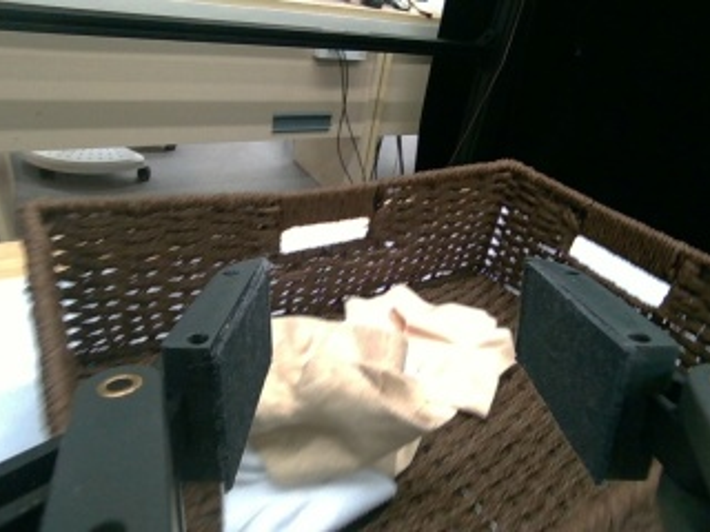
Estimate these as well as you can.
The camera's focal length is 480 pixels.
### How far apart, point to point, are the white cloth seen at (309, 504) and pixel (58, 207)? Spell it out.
two hundred eight millimetres

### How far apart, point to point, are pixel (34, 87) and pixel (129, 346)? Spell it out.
one thousand two hundred thirty-nine millimetres

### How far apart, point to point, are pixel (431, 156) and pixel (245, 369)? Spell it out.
one thousand seven hundred twenty-five millimetres

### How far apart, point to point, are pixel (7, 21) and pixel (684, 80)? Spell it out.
one thousand four hundred sixty-seven millimetres

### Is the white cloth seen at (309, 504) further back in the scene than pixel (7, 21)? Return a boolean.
false

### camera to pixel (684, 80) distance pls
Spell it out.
one thousand one hundred seventy-three millimetres

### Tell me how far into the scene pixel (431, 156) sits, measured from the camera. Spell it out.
one thousand seven hundred thirty-two millimetres

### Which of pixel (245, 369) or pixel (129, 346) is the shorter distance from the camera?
pixel (245, 369)

